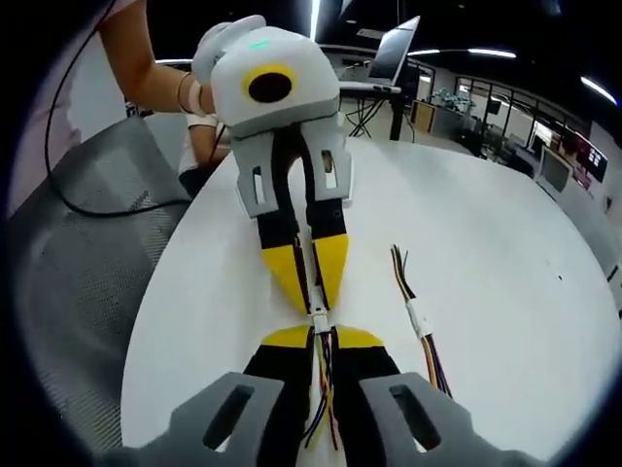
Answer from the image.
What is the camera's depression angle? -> 43°.
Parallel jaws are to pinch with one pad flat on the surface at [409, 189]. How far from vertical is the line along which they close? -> 0°.
